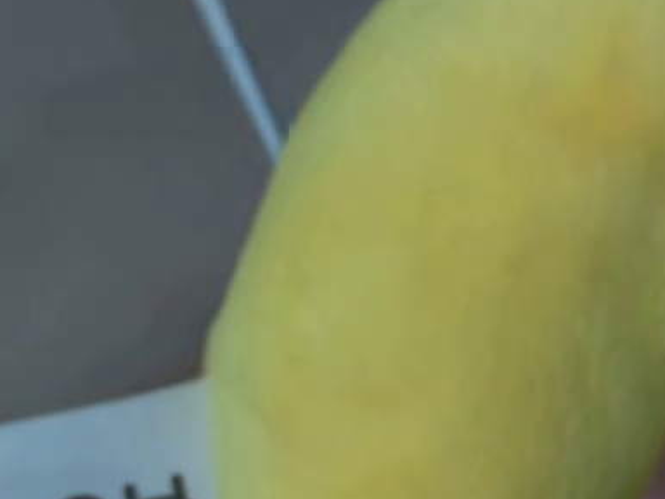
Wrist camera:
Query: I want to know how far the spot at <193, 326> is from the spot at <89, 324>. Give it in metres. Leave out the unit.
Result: 0.033
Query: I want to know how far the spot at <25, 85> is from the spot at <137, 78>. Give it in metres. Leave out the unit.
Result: 0.025
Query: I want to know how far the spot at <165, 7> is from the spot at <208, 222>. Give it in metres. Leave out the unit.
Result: 0.073
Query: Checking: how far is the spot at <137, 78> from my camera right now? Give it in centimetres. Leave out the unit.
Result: 25.0
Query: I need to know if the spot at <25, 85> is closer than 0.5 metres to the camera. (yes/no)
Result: yes
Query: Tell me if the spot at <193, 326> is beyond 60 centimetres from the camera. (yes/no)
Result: no
